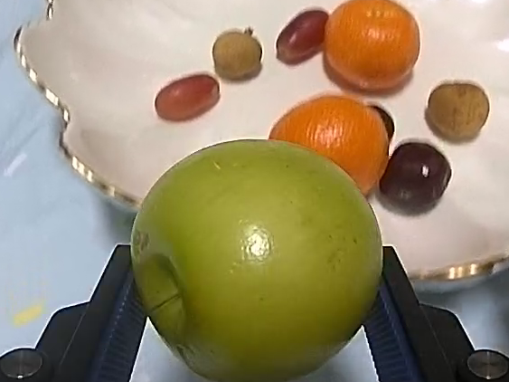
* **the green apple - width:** 1.7 inches.
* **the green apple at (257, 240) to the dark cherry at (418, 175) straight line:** 5.5 inches.
